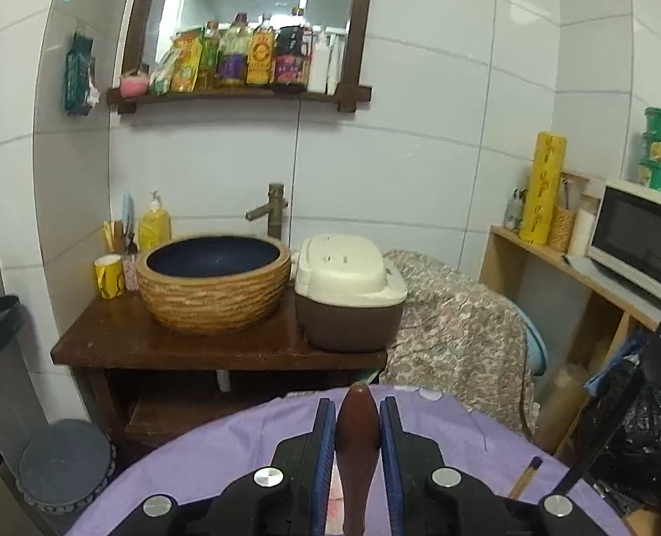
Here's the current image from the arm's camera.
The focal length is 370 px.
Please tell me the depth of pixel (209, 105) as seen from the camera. 95.1 cm
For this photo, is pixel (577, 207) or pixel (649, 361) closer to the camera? pixel (649, 361)
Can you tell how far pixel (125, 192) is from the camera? 99.0 cm
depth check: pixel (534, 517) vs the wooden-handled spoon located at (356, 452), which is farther the wooden-handled spoon located at (356, 452)
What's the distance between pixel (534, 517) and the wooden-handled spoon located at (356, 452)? 6.3 cm
